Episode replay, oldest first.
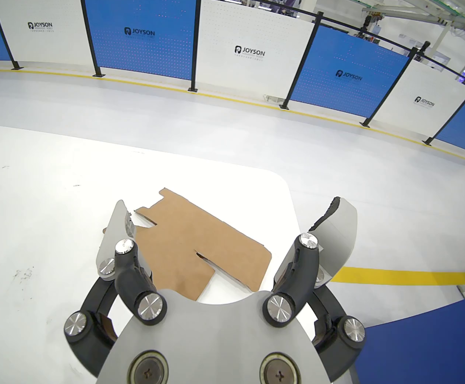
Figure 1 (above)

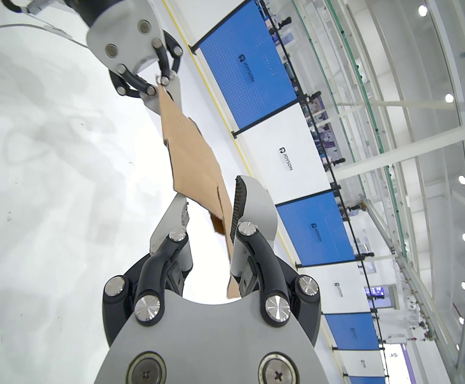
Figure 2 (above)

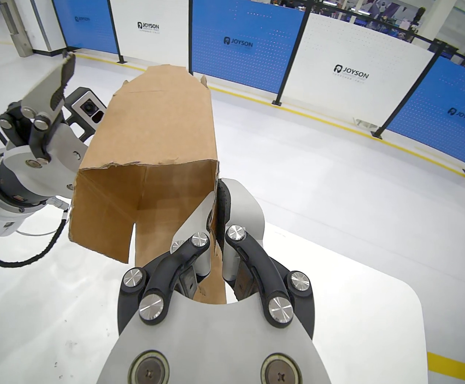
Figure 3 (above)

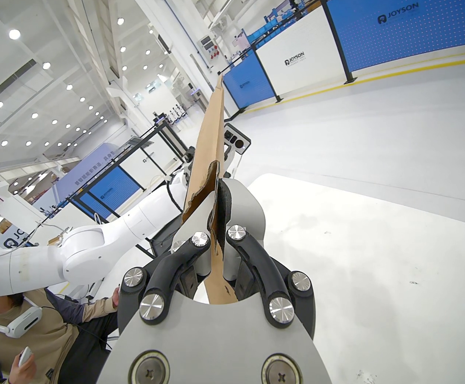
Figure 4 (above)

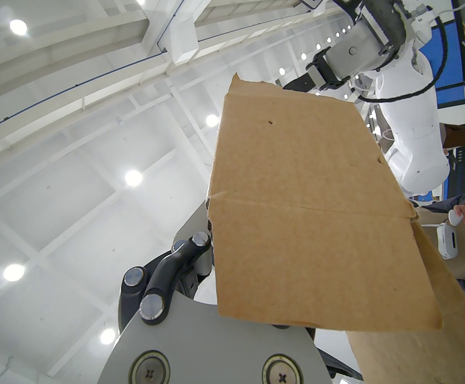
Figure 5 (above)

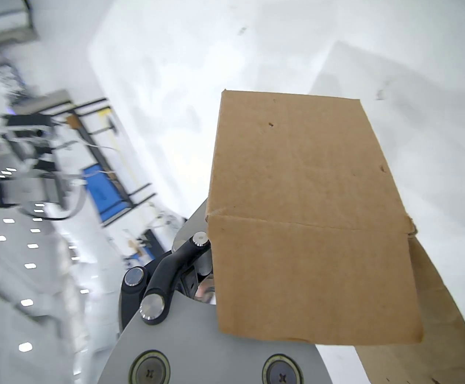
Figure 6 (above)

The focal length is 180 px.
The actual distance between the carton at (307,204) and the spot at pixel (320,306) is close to 3 centimeters.
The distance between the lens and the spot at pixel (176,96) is 33 centimeters.
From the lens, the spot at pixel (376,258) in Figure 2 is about 495 centimeters away.
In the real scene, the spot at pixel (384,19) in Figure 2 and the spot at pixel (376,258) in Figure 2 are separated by 549 centimeters, point to point.
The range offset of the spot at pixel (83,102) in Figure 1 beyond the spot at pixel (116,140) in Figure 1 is 28 centimeters.
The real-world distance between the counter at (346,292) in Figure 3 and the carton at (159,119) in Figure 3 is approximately 49 centimeters.
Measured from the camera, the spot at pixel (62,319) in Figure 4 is 67 centimeters away.
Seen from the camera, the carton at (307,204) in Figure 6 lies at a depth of 6 centimeters.
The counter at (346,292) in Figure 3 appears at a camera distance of 39 centimeters.
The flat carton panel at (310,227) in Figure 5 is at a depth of 7 centimeters.
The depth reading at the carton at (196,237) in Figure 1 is 28 centimeters.
